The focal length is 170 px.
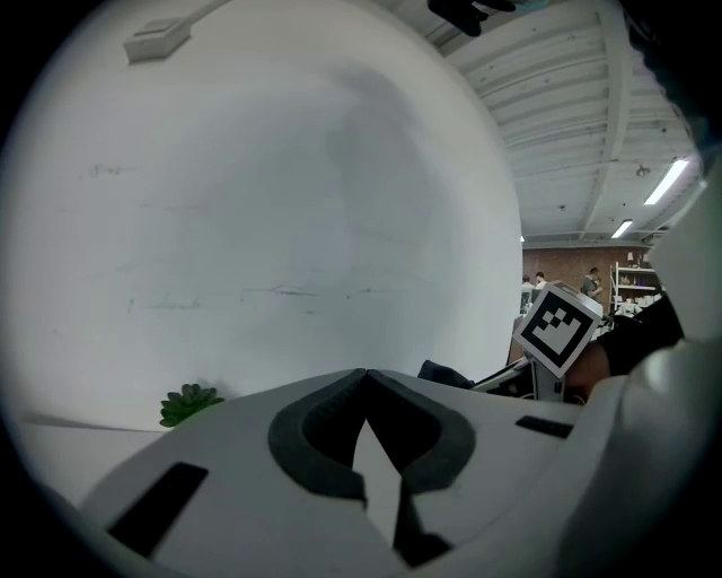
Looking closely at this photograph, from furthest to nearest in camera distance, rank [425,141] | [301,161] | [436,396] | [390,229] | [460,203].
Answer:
[460,203], [425,141], [390,229], [301,161], [436,396]

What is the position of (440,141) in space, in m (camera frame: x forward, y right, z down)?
(0.360, 0.214, -0.396)

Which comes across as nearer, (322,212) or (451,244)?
(322,212)

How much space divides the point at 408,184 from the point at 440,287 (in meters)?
0.223

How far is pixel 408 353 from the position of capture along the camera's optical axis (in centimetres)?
30.7

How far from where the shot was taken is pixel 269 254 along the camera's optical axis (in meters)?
0.175

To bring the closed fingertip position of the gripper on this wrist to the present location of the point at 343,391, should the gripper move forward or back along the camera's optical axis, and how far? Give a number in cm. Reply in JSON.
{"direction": "back", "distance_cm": 3.0}

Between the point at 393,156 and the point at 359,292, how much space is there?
0.847 feet

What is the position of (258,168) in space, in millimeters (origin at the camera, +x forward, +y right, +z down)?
(158, -121, -137)

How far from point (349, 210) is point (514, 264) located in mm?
1170

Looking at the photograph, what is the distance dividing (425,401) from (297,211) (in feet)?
0.710

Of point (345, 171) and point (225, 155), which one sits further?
point (345, 171)

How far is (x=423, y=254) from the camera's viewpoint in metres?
0.318

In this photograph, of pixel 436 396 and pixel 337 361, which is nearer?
pixel 436 396

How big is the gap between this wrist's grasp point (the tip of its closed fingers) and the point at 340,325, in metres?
0.123

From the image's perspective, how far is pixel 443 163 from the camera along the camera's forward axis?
14.35 inches

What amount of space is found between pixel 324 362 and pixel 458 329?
0.373 m

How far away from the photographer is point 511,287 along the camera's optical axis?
0.808m

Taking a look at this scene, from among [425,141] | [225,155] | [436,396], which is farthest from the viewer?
[425,141]

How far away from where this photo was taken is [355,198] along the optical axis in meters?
0.232

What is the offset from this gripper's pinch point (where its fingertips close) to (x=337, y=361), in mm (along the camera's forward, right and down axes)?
(117, -43, 54)

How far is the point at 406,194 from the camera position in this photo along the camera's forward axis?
288 millimetres

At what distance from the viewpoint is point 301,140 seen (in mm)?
181

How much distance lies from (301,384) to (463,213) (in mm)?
524

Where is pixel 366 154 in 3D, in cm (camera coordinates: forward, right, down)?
(23.6, 0.6, -21.4)

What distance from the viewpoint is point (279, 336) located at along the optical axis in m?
0.184

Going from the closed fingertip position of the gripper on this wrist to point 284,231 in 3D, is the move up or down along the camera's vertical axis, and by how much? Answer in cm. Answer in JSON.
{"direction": "up", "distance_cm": 11.6}
